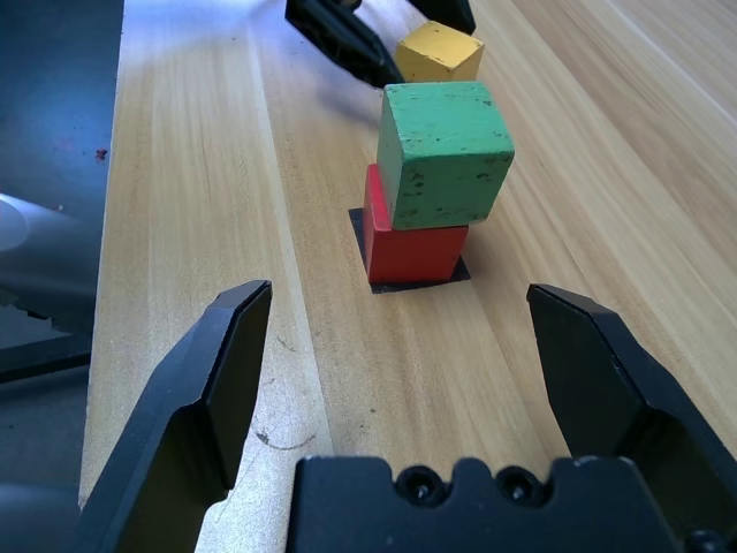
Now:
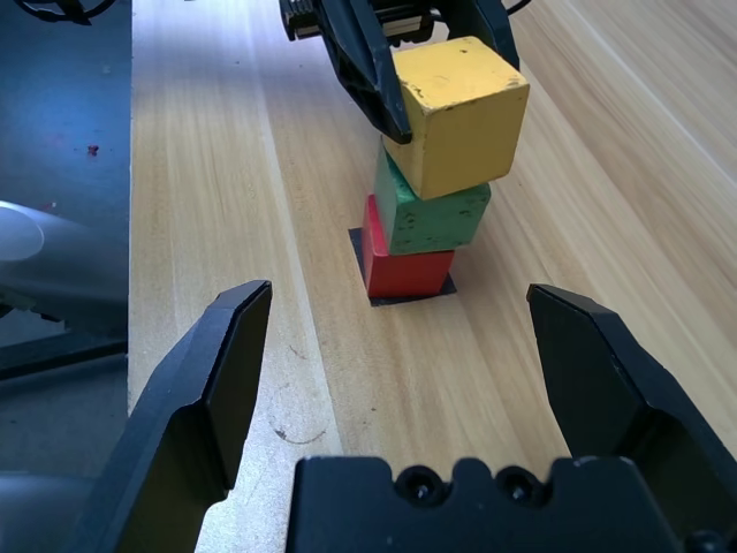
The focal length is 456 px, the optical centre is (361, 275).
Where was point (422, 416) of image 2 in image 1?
[429, 419]
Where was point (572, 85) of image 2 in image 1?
[596, 64]
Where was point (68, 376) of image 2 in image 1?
[68, 380]
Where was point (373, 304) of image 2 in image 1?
[375, 291]
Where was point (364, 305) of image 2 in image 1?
[364, 293]
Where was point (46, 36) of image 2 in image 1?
[59, 43]
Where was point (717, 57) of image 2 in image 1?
out of view
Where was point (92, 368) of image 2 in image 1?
hidden
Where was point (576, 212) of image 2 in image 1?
[604, 194]
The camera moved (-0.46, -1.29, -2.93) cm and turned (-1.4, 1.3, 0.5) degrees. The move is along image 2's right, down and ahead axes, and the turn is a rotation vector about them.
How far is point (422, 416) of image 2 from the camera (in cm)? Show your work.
Same point in image 1: (429, 419)
Lens distortion: small
With the camera's turn undone = (429, 419) rotated by (1.4, -1.3, -0.5) degrees = (419, 406)
Parallax in y = 406 - 416 = -10 px
Pixels from centre = 406 - 275 = 131 px
Depth = (focal length · move down - pixels from centre · move ahead) / parallax = (456 · (-1.29) - 131 · (-2.93)) / (-10) = (-588.24 - (-383.83)) / (-10) = -204.41 / (-10) = 20.4 cm
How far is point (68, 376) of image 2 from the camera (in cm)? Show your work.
Same point in image 1: (68, 380)
Lens distortion: small
With the camera's turn undone = (68, 380) rotated by (1.4, -1.3, -0.5) degrees = (56, 372)
Parallax in x = 56 - 68 = -12 px
Pixels from centre = 56 - 361 = -305 px
Depth = (focal length · move right - pixels from centre · move ahead) / parallax = (456 · (-0.46) - (-305) · (-2.93)) / (-12) = (-209.76 - 893.65) / (-12) = -1103.41 / (-12) = 92.0 cm
